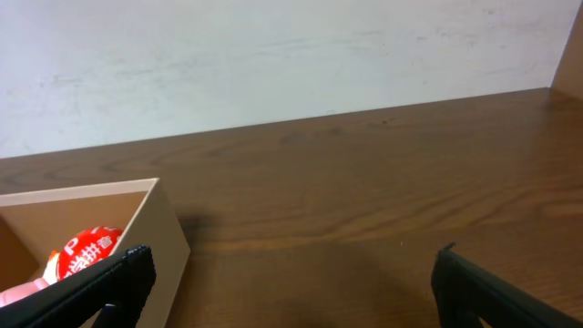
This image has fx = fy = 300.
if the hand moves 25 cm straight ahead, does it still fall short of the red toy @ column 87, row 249 nope
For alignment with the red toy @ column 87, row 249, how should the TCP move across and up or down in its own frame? It's 0.167 m to the left and 0.095 m down.
